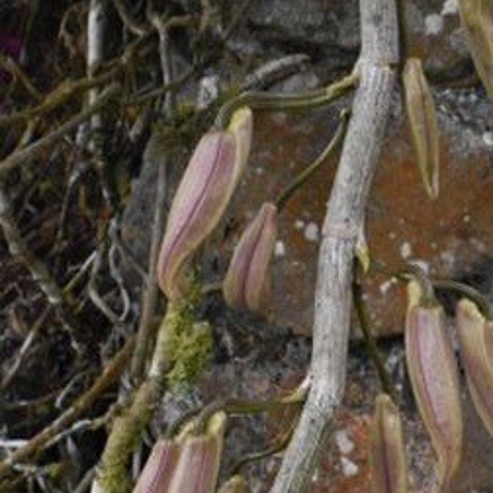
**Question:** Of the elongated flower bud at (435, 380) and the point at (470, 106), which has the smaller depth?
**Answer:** the elongated flower bud at (435, 380)

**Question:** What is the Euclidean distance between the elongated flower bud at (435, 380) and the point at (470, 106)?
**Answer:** 20.6cm

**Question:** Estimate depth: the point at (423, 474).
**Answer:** 99.4cm

